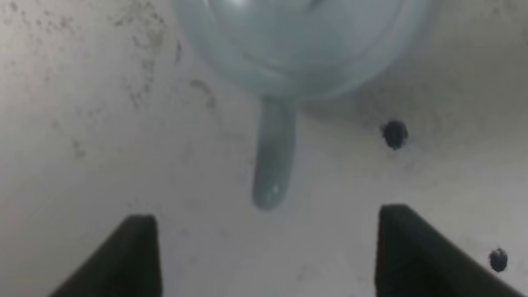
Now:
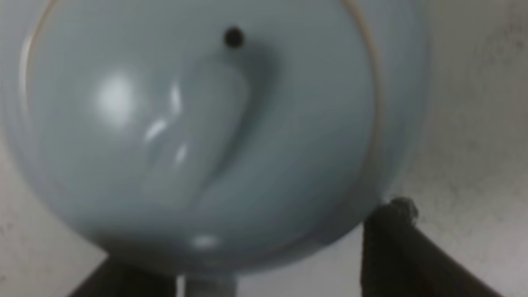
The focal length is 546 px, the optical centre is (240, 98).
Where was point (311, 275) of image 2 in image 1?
[321, 177]
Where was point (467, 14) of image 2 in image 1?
out of view
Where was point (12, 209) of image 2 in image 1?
[102, 96]
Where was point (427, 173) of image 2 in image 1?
[418, 102]
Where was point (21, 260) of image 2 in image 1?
[101, 139]
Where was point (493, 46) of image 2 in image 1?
[476, 10]
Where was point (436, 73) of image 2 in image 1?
[433, 25]
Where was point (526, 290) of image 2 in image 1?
[485, 207]
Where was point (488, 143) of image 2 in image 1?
[465, 83]
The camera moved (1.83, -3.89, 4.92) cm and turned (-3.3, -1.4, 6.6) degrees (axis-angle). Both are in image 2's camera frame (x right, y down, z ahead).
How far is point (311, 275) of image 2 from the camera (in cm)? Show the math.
In image 1: (321, 177)
Lens distortion: small
Without the rotation = (321, 177) rotated by (3.3, 1.4, -6.6) degrees = (341, 135)
Shift in y = 135 - 275 = -140 px
Pixels from centre = 135 - 98 = 37 px
Depth = (focal length * move down - pixels from centre * move ahead) / shift = (546 * (-3.89) - 37 * 4.92) / (-140) = (-2123.94 - 182.04) / (-140) = -2305.98 / (-140) = 16.5 cm
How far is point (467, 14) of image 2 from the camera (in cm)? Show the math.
In image 1: out of view, so can't triangulate
Depth by eye ~ 14.1 cm
